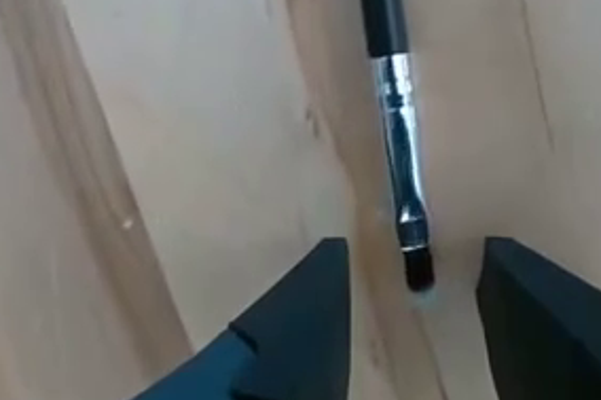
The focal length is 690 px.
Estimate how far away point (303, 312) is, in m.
0.08
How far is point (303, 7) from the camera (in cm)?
8.9
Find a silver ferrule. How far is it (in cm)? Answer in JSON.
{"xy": [394, 83], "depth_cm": 8.8}
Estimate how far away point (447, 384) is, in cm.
9.4
